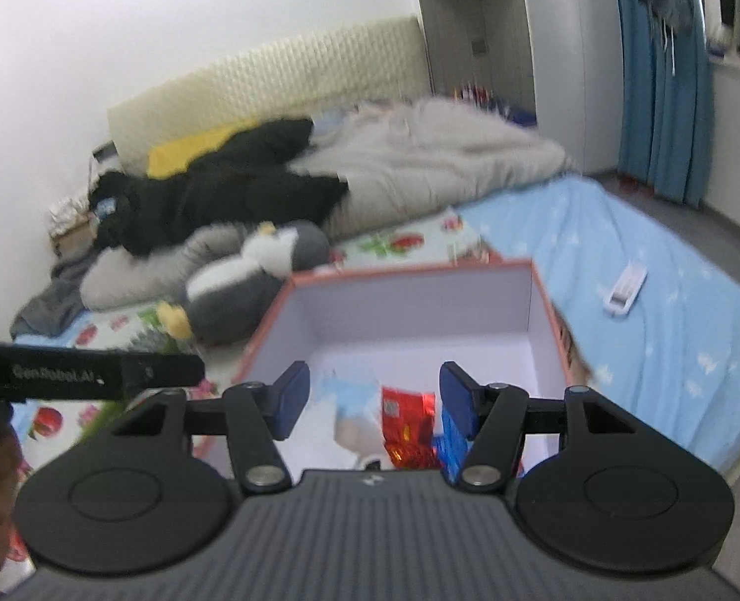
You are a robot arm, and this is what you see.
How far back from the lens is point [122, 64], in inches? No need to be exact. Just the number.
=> 55
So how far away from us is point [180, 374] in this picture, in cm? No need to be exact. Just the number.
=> 18
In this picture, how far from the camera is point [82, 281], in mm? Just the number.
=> 840
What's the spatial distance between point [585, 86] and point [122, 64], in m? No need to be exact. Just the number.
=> 2.61
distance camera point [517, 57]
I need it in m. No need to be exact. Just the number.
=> 1.50
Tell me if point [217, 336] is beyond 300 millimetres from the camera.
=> yep
